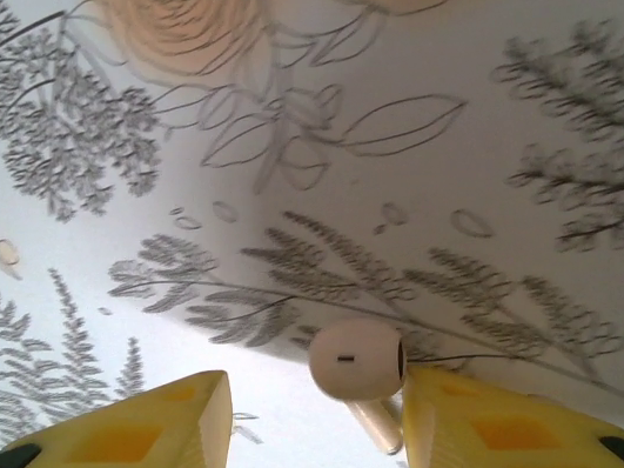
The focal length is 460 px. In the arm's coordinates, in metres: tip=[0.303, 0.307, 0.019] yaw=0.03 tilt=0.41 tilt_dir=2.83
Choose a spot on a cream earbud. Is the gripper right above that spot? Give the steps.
Cream earbud: at (357, 356)
Going straight down, the gripper lands at: (315, 389)
Error right in the image ≈ 0.009 m
Error up in the image ≈ 0.010 m
Image right, in the arm's axes = (cos(yaw), sin(yaw)) = (cos(0.03), sin(0.03)) = (1.000, 0.030)
Image up, in the arm's axes = (-sin(yaw), cos(yaw)) = (-0.030, 1.000)
Move = error right × image right + error up × image up = 0.009 × (1.000, 0.030) + 0.010 × (-0.030, 1.000) = (0.009, 0.010) m
Target = tip + move = (0.303, 0.307) + (0.009, 0.010) = (0.312, 0.317) m
Distance to move = √(0.009² + 0.010²) = 0.013 m
Lined up (within 0.02 m)? 0.013 < 0.02, so yes
